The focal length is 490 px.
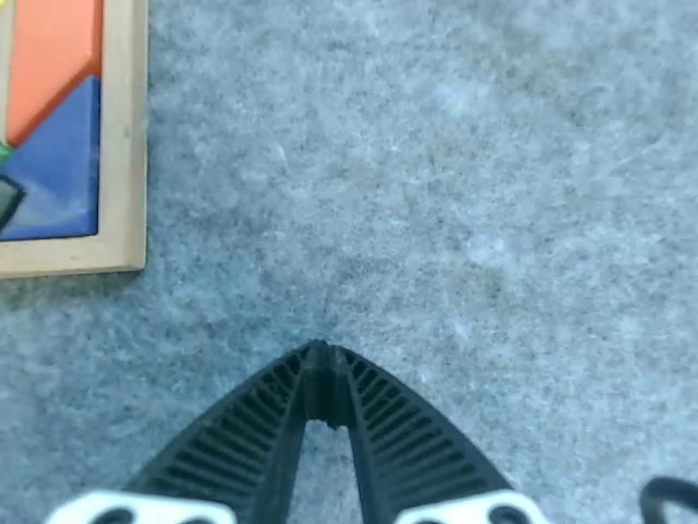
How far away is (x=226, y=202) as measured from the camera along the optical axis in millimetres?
142

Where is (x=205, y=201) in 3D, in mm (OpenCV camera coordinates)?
(-45, -18, 142)

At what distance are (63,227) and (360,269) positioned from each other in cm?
8.3

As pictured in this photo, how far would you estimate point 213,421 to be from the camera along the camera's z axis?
0.308ft

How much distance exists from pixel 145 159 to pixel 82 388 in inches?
2.66

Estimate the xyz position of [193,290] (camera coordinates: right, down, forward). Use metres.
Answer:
(-0.047, 0.008, 0.140)

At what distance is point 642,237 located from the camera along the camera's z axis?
0.427ft

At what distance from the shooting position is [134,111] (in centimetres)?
14.2

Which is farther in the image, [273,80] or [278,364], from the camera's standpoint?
[273,80]

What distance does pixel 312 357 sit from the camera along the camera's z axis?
117 millimetres

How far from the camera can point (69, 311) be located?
0.469 ft

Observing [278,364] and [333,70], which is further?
[333,70]

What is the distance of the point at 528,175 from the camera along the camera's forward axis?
135mm

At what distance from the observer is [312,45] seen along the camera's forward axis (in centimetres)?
14.5

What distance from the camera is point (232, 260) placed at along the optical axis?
0.139 m

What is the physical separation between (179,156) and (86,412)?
0.253 feet

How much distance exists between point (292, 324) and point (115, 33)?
100 millimetres

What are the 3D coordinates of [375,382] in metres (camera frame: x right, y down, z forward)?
(0.003, 0.026, 0.107)

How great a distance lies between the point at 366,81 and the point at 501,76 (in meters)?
0.038

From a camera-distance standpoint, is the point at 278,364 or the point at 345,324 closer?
the point at 278,364

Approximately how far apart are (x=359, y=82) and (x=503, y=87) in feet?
0.133
